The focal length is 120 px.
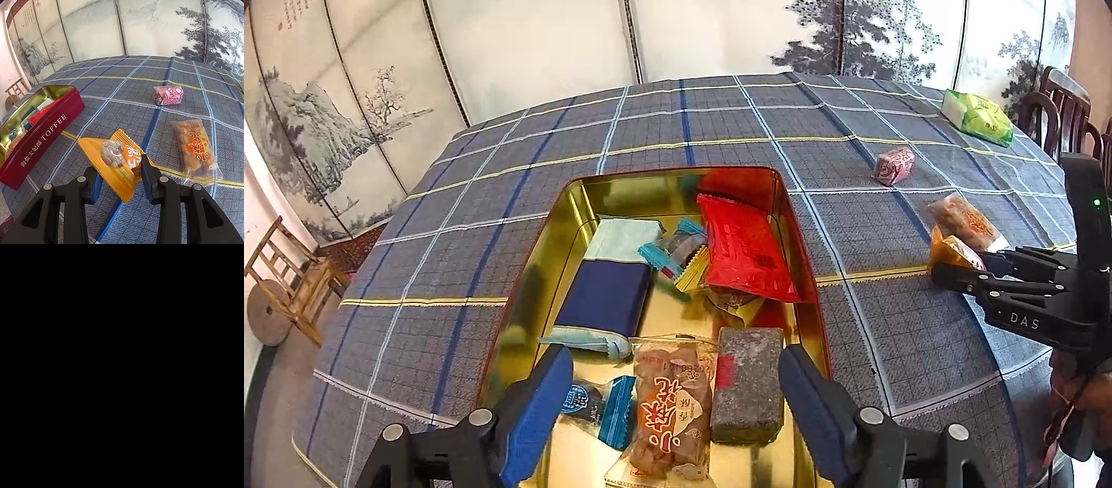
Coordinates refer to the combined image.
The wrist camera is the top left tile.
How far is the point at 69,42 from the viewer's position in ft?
2.38

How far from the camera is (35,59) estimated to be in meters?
1.05

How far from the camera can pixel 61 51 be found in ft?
2.75

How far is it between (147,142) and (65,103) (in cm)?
15.3

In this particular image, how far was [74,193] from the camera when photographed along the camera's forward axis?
0.06 m

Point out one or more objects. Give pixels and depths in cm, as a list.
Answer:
- plaid counter (121,97): 24.0 cm
- pink candy (168,94): 18.2 cm
- orange snack packet (116,159): 9.3 cm

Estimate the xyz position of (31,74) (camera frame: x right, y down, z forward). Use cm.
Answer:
(-141.9, -77.5, 128.0)

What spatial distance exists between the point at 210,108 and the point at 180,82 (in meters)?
0.12

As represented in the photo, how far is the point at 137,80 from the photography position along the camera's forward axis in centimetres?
28.8

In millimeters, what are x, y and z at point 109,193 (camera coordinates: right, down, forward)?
(-14, 80, 110)

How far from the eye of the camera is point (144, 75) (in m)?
0.31

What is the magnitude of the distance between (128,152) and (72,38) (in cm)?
100.3

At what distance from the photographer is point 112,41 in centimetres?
62.9

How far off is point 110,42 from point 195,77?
61.2 centimetres

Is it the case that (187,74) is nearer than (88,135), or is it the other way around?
(88,135)

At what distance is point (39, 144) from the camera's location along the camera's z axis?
15.3 centimetres

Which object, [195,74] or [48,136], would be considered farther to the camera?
[195,74]
